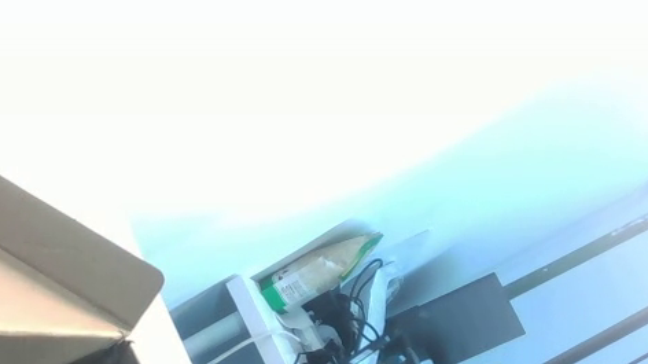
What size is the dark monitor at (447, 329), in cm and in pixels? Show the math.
True size ≈ 27.1 cm
Endpoints: (410, 346), (509, 302)
Size in the image = sqrt((509 - 410)^2 + (346 - 302)^2) = 108 px
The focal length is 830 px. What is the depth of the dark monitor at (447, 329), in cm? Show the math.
Depth = focal length * true size / size in the image = 830 * 27.1 / 108 = 208.3 cm
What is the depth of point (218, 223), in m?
1.225
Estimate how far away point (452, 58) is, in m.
1.054
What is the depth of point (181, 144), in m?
0.962
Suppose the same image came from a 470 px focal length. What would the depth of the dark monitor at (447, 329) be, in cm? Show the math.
Depth = focal length * true size / size in the image = 470 * 27.1 / 108 = 117.9 cm
